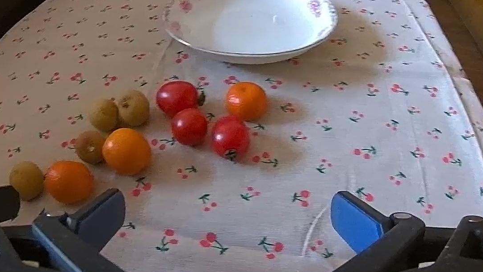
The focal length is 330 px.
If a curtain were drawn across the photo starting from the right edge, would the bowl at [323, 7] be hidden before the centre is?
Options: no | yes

yes

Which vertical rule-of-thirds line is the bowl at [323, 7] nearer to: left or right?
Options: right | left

right

